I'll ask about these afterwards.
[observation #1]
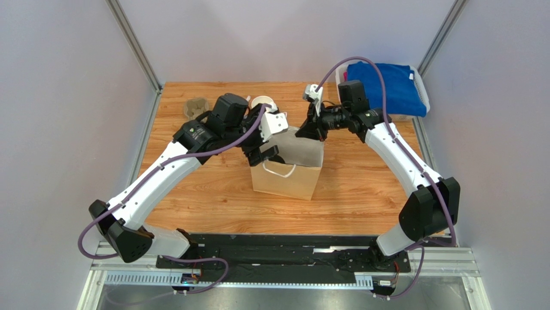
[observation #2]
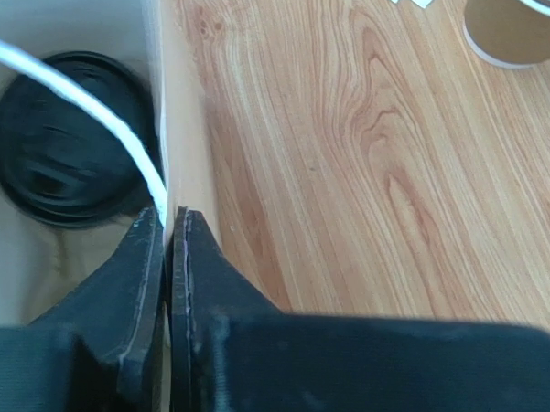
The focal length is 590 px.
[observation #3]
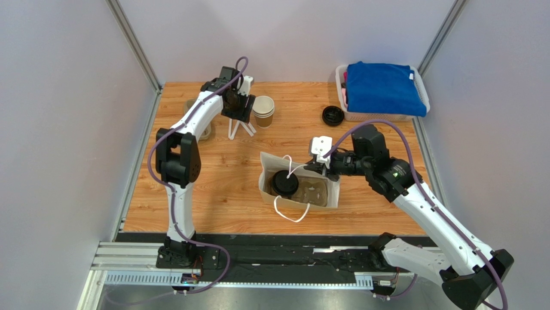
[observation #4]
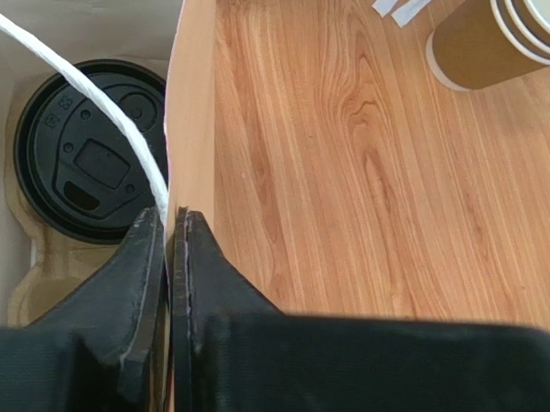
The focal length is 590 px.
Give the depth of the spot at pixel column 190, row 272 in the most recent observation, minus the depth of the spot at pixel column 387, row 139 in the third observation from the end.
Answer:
-30.1 centimeters.
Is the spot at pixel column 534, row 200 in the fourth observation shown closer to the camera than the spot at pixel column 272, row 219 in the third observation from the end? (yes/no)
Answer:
No.
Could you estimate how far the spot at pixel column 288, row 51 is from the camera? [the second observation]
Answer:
41.3 centimeters.
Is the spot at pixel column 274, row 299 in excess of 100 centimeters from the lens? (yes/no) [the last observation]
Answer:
No.
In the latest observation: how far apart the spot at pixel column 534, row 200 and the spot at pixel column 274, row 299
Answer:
25.3 centimeters.
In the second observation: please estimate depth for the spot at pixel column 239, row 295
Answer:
9.2 centimeters.
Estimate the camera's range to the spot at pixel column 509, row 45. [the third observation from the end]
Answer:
37.4 centimeters.
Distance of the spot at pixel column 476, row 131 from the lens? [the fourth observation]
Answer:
52.9 centimeters.
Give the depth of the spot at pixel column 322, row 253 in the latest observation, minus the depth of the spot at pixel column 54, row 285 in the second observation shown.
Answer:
9.6 centimeters.
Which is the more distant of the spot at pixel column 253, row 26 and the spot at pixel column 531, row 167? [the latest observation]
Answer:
The spot at pixel column 531, row 167.
